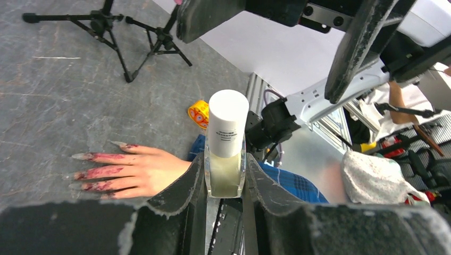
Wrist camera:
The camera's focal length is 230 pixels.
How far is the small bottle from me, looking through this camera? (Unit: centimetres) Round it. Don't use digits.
Ten centimetres

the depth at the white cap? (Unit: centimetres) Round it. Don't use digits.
Nine centimetres

